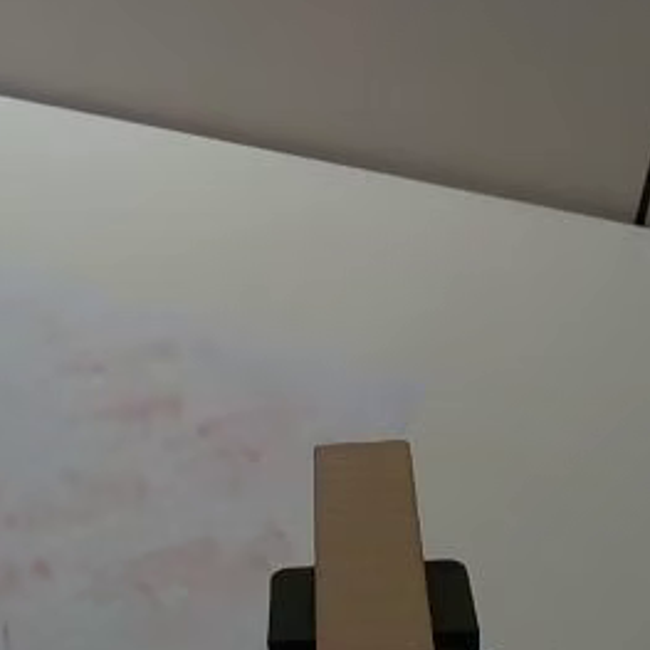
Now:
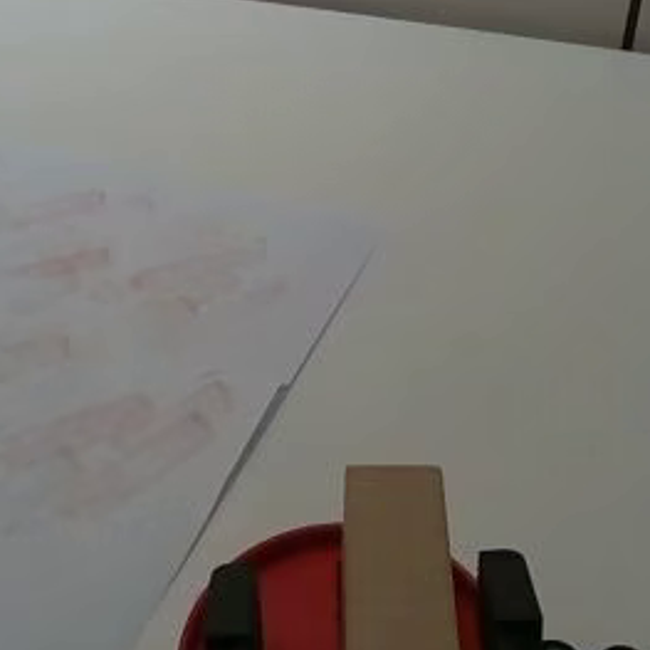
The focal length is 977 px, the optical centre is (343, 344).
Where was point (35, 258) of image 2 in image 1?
[113, 402]
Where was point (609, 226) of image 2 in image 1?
[623, 398]
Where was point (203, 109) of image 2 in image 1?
[261, 266]
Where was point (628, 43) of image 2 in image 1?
[642, 217]
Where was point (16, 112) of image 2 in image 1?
[93, 258]
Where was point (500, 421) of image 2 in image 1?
[525, 580]
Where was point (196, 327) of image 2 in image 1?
[257, 477]
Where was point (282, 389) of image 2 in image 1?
hidden
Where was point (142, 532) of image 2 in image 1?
out of view
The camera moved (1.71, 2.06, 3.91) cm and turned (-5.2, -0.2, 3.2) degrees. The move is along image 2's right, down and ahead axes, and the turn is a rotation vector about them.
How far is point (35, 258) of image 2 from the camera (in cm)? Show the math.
In image 1: (113, 402)
Lens distortion: small
With the camera's turn undone = (113, 402) rotated by (5.2, 0.2, -3.2) degrees = (118, 326)
Disparity in x = 118 - 35 = 83 px
Pixels from centre = 118 - 343 = -225 px
Depth = (focal length * move right - pixels from centre * move ahead) / disparity = (977 * 1.71 - (-225) * 3.91) / 83 = (1670.67 - (-879.75)) / 83 = 2550.42 / 83 = 30.7 cm
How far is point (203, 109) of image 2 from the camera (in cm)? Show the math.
In image 1: (261, 266)
Lens distortion: small
With the camera's turn undone = (261, 266) rotated by (5.2, 0.2, -3.2) degrees = (257, 181)
Disparity in y = 181 - 109 = 72 px
Pixels from centre = 181 - 344 = -163 px
Depth = (focal length * move down - pixels from centre * move ahead) / disparity = (977 * 2.06 - (-163) * 3.91) / 72 = (2012.62 - (-637.33)) / 72 = 2649.95 / 72 = 36.8 cm
